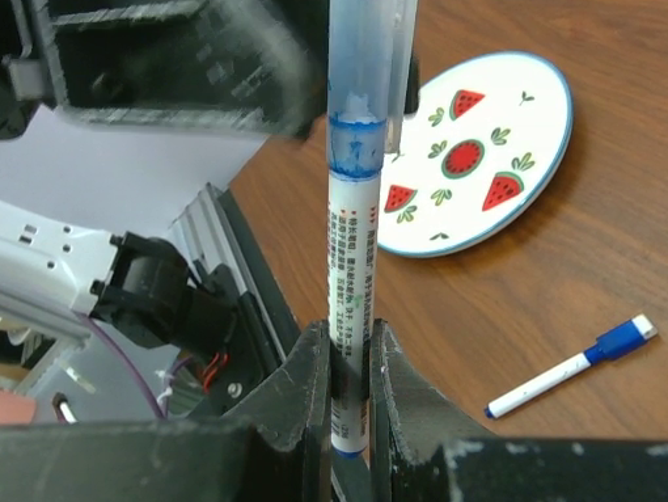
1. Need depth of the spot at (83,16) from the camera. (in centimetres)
12.8 centimetres.
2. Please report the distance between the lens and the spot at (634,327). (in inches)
11.1 inches.
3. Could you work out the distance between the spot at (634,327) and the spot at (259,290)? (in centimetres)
38.0 centimetres.
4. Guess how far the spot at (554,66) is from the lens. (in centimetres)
43.6 centimetres.
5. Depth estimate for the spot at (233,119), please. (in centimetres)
10.2 centimetres.
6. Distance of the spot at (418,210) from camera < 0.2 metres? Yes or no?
No.
